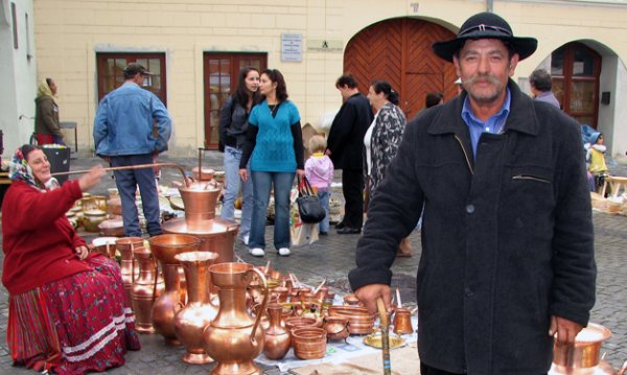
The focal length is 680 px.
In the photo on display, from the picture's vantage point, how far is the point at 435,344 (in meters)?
2.43

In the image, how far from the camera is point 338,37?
55.1ft

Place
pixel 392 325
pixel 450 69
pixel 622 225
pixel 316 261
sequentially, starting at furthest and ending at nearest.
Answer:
1. pixel 450 69
2. pixel 622 225
3. pixel 316 261
4. pixel 392 325

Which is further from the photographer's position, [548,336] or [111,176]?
[111,176]

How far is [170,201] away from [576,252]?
7.79 metres

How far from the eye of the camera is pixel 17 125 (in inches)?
488

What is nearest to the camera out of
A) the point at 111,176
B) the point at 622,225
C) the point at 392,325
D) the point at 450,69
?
the point at 392,325

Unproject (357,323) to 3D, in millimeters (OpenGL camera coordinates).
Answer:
(316, -966, -4863)

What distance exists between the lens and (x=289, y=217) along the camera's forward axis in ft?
24.3

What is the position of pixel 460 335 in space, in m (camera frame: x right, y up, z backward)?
(0.51, -0.51, -2.37)

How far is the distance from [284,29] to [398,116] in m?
10.00

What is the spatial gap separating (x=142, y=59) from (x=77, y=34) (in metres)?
1.51

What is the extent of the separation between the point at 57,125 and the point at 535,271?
466 inches

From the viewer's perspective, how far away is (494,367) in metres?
2.31

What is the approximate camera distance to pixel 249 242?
7.25 m

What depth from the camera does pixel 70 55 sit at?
15586mm

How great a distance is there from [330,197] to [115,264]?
6.49 meters

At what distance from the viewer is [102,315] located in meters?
4.20

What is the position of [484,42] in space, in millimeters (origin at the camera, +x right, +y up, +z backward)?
(611, 519, -2445)

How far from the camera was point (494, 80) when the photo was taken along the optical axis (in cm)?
240

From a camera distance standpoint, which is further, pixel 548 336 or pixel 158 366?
pixel 158 366

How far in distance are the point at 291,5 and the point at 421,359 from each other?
14.8m

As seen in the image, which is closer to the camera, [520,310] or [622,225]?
[520,310]
